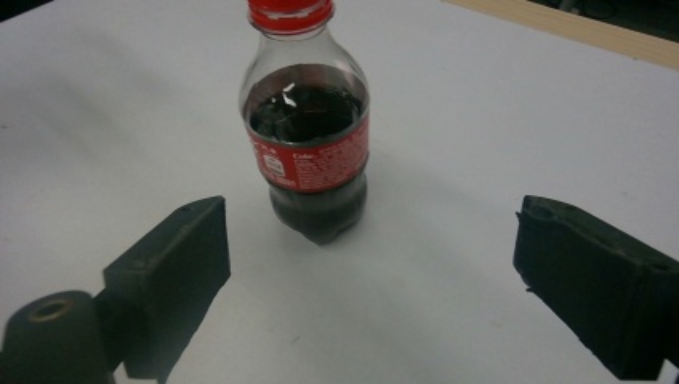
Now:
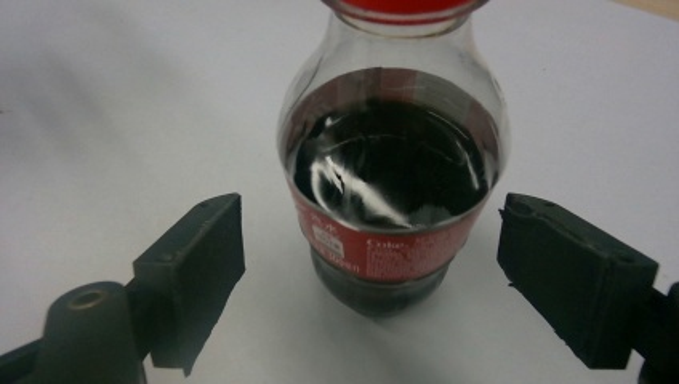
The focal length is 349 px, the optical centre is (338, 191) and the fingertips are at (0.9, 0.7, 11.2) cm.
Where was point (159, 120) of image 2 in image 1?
[152, 122]
